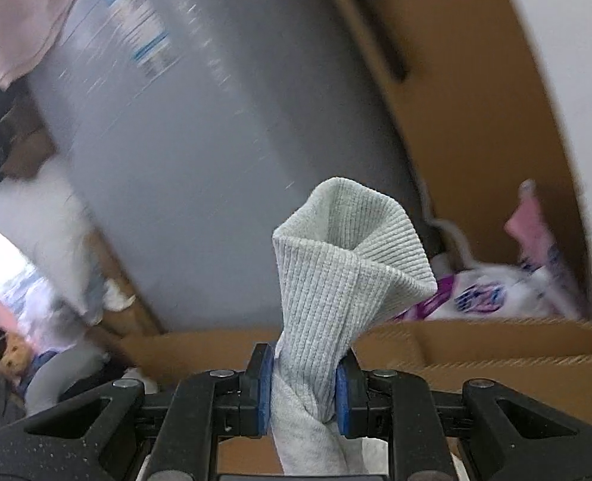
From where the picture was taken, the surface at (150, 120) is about 0.57 metres away.
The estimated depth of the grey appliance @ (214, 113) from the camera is 0.52 metres.
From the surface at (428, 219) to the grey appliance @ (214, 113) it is 0.35 metres.
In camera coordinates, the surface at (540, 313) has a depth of 0.38 metres.
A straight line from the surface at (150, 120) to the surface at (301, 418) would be 0.54 metres long.
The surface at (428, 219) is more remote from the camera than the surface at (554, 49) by 0.42 metres.
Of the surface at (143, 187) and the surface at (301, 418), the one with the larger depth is the surface at (143, 187).
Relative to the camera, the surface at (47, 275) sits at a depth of 0.78 metres.
